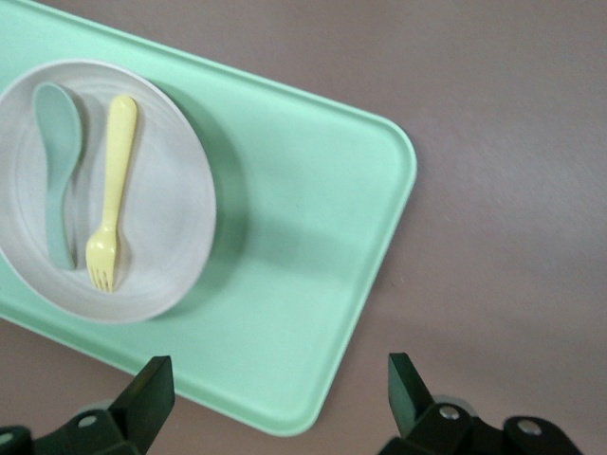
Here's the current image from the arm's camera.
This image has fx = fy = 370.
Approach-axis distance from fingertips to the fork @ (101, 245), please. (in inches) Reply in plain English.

The approach depth from the fingertips to the fork @ (101, 245) is about 5.2 inches.

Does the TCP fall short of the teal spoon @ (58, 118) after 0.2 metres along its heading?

Nope

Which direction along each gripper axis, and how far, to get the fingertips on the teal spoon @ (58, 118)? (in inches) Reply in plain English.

Using the gripper's own axes, the move from the fingertips to the teal spoon @ (58, 118) is 6.6 inches left, 5.0 inches up and 4.6 inches forward.

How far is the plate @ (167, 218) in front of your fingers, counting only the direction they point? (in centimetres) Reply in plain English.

The along-axis distance from the fingertips to the plate @ (167, 218) works out to 13.3 centimetres.

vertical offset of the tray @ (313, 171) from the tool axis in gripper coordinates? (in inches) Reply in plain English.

For the arm to point straight at the tray @ (313, 171), its up/down shift in the gripper's own frame is 3.5 inches up.

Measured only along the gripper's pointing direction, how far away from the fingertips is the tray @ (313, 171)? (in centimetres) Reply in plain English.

The approach depth from the fingertips to the tray @ (313, 171) is about 10.9 centimetres.

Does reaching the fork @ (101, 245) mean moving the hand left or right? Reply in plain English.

To grasp the fork @ (101, 245), the jaws have to slide left.

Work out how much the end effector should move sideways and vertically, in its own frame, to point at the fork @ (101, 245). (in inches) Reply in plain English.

To center the fork @ (101, 245) on the tool axis, the gripper moves 5.9 inches left and 1.2 inches up.

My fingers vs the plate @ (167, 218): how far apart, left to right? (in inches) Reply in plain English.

To line the gripper up with the plate @ (167, 218), it needs to move 3.8 inches left.

